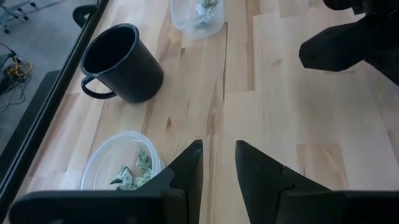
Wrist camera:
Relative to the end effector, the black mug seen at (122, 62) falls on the left.
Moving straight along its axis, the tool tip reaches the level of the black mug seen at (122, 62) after 17.9 centimetres.
